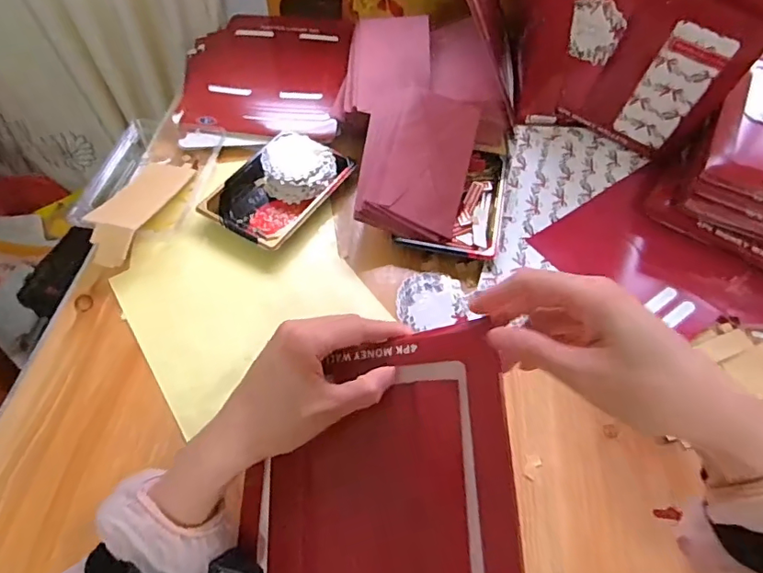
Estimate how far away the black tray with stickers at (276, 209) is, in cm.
59.9
